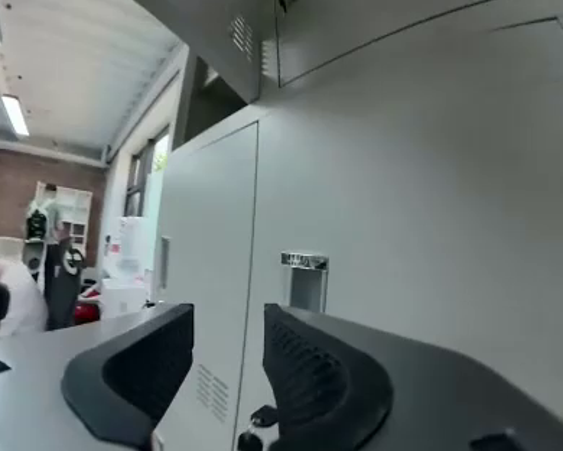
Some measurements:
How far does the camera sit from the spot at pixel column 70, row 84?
146.8 centimetres
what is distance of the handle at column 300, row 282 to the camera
18.9 centimetres
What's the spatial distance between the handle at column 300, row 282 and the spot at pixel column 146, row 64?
253.1 centimetres
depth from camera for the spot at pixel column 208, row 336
26.0 centimetres
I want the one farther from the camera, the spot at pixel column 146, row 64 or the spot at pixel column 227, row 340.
the spot at pixel column 146, row 64
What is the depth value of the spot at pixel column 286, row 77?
21.5 centimetres
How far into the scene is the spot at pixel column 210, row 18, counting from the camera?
14.7 centimetres
